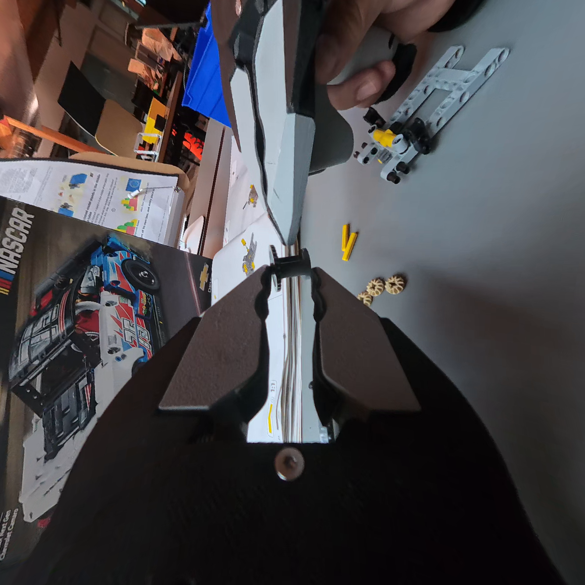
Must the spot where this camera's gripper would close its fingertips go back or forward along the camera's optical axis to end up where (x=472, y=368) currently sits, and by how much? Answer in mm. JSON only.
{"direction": "back", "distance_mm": 29}

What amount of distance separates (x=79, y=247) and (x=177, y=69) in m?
4.10

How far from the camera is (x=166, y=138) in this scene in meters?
1.68

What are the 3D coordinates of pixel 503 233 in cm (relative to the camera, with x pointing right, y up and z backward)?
(10.8, 3.0, -12.5)

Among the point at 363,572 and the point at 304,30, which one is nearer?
the point at 363,572

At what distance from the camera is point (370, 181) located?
7.93 inches

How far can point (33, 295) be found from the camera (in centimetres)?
28.1

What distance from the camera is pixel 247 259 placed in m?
0.33

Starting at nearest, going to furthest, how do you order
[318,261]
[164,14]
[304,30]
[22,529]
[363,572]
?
[363,572]
[304,30]
[318,261]
[22,529]
[164,14]

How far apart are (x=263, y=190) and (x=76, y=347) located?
324mm

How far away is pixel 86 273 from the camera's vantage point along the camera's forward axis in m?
0.31

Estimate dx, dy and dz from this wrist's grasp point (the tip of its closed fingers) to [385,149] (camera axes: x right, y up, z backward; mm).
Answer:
(68, 89, -26)

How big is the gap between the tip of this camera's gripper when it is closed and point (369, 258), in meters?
0.07

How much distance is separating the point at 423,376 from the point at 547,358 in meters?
0.08

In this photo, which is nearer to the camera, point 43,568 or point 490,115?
point 43,568

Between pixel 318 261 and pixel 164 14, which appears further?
pixel 164 14

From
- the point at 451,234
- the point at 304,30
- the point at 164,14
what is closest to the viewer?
the point at 304,30

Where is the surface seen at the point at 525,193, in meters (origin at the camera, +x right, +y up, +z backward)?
(0.115, 0.049, -0.122)

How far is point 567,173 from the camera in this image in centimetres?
11.1

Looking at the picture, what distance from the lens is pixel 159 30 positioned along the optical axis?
3373 mm

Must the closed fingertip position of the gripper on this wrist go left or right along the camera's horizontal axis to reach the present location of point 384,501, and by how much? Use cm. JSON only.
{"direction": "right", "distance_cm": 1.7}

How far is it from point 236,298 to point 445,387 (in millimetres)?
80

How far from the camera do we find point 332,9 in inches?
4.47

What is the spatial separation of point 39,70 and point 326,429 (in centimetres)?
775.3

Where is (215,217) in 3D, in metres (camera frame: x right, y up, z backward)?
(-0.158, 0.153, -0.502)

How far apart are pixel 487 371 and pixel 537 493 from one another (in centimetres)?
4.7

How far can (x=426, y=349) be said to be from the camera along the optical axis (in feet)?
0.47
